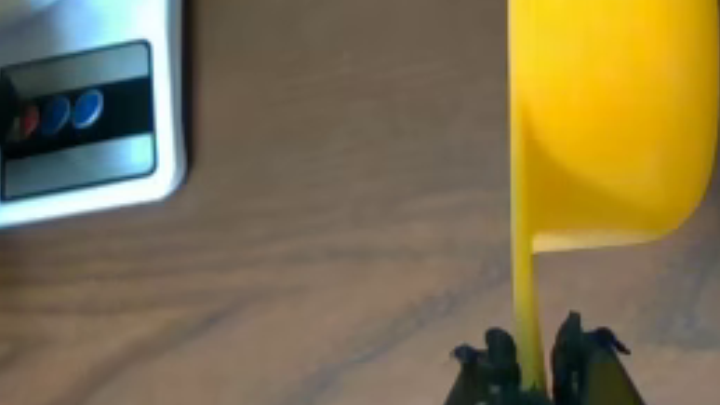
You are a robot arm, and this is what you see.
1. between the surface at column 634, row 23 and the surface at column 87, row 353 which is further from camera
The surface at column 87, row 353 is deeper.
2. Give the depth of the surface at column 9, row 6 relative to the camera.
Maybe 15.2 inches.
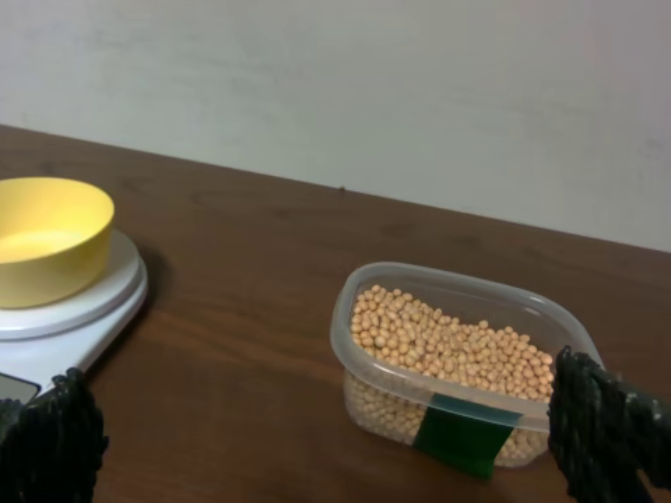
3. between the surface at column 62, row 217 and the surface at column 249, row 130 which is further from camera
The surface at column 249, row 130 is deeper.
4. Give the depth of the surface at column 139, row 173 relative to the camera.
Maybe 22.5 inches.
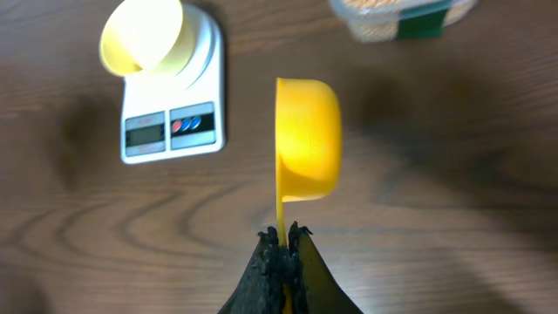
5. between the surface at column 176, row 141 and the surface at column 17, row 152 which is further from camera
The surface at column 17, row 152 is deeper.
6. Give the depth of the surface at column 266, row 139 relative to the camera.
Maybe 13.5 inches.
